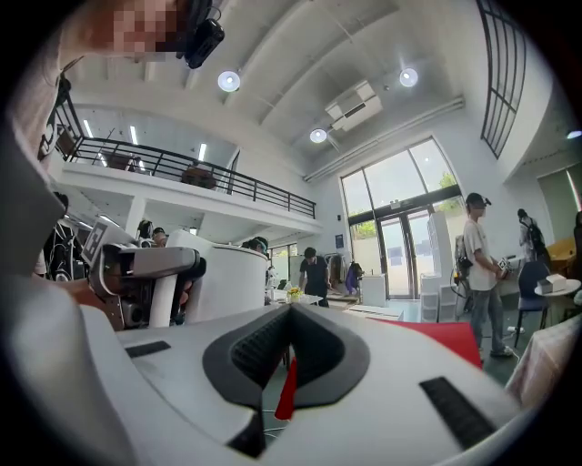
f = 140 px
Subtracting the depth of the point at x=393, y=143 from that of the point at x=306, y=237 gives 6 feet.
The z-distance from the camera to the point at x=218, y=125 is 10 feet.
From the viewpoint of this photo, the point at x=341, y=138 is 13 feet away.
